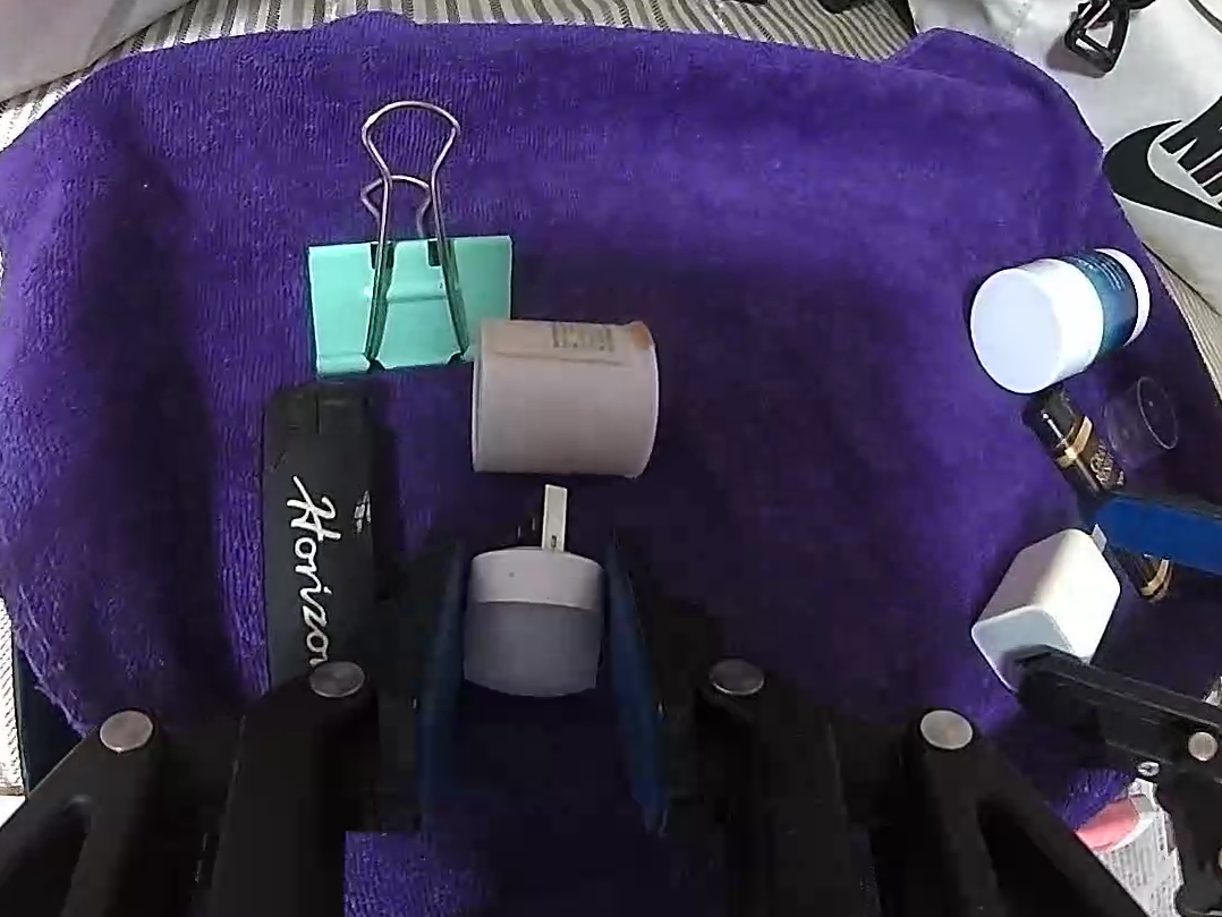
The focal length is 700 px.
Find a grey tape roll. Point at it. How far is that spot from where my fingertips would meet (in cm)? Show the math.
Where the fingertips would meet: at (531, 551), depth ~ 13.1 cm
Grey tape roll: at (563, 399), depth ~ 11.9 cm
Ahead = object depth - fingertip depth = 11.9 - 13.1 = -1.2 cm
Right of the fingertips ~ 0.6 cm
Down from the fingertips ~ -3.0 cm
Total distance = sqrt(ahead**2 + right**2 + down**2) = sqrt((-1.2)**2 + 0.6**2 + (-3.0)**2) = 3.3 cm
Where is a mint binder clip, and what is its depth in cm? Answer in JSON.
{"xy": [410, 303], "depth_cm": 13.8}
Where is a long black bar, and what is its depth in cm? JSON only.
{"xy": [317, 524], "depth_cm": 11.6}
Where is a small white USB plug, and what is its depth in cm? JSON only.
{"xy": [539, 620], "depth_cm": 10.5}
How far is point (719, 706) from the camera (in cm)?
7.4
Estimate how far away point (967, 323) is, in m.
0.183
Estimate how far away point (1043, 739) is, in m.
0.123
